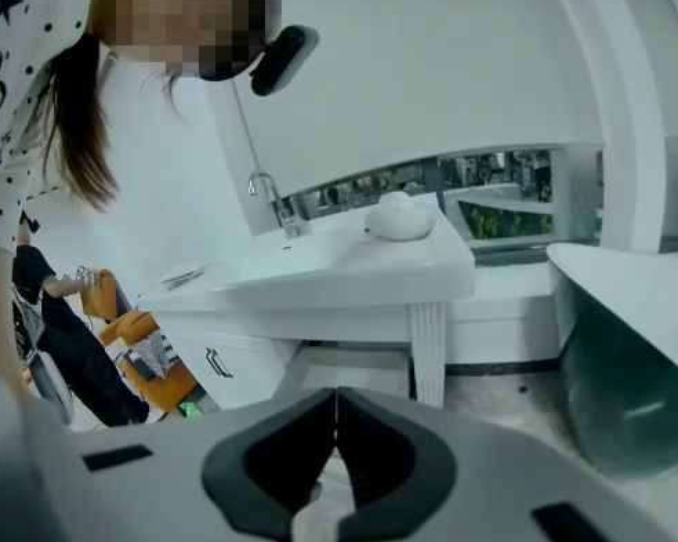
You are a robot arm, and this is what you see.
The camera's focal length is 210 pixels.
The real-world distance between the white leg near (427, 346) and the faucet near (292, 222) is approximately 61.2 centimetres.
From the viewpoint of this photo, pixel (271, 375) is 49.1 centimetres away.
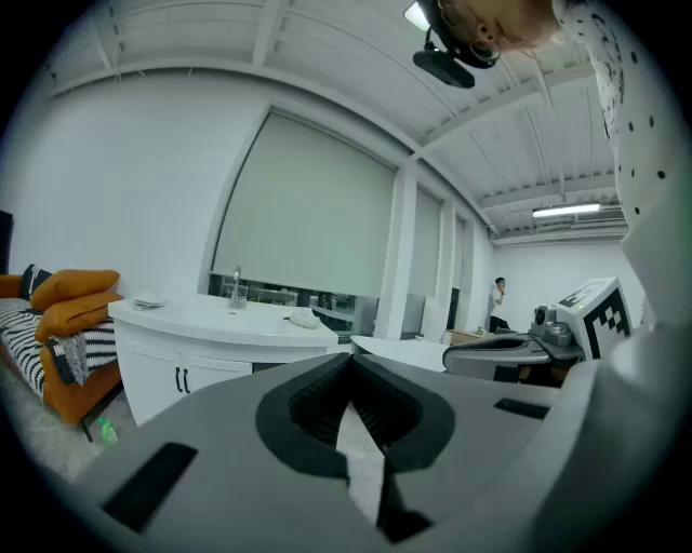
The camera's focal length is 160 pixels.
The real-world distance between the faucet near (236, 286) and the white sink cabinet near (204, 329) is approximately 45.1 centimetres.
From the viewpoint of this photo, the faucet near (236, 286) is 86.2 centimetres away.
